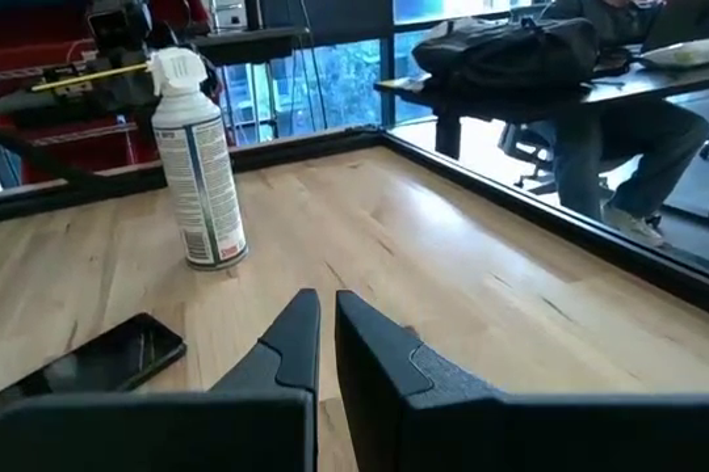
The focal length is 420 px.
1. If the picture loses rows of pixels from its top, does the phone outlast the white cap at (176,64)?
yes
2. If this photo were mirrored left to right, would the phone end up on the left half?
no
